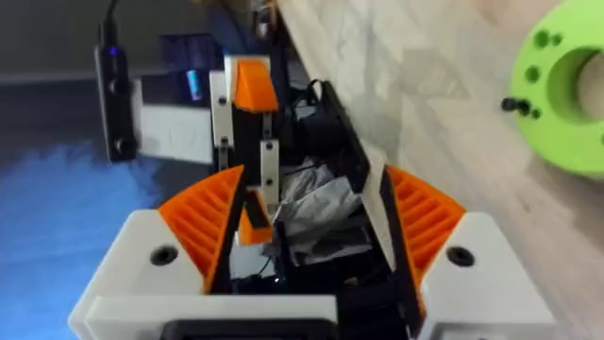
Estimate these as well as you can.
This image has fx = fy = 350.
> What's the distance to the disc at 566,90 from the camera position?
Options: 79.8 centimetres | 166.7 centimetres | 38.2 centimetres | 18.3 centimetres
18.3 centimetres
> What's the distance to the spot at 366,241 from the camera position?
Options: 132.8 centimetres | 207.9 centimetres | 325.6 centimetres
132.8 centimetres
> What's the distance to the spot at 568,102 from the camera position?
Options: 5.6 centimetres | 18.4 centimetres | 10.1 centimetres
18.4 centimetres
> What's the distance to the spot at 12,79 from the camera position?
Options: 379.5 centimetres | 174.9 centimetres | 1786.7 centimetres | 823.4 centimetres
174.9 centimetres
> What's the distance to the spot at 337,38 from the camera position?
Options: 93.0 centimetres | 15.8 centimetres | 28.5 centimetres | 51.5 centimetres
51.5 centimetres
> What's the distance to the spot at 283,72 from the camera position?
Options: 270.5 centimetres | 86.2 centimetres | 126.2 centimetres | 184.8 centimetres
86.2 centimetres
